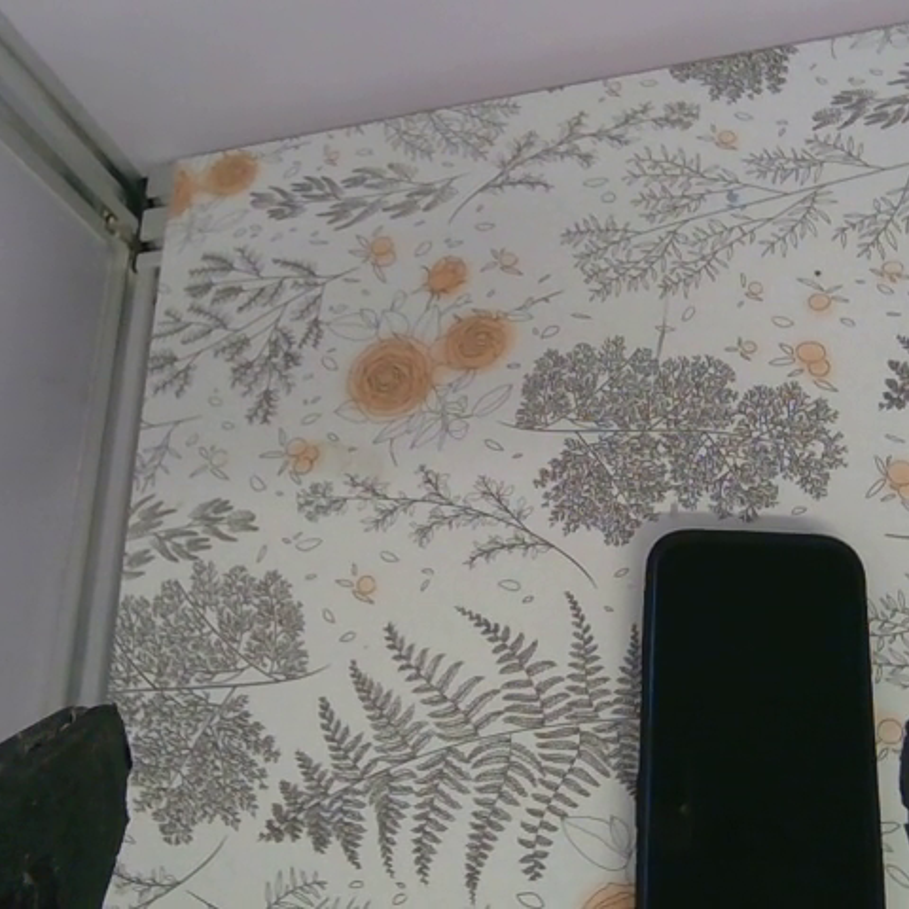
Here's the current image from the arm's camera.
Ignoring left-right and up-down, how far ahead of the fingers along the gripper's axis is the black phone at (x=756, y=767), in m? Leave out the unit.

0.129

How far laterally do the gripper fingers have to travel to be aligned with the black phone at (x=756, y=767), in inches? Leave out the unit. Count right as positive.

3.2

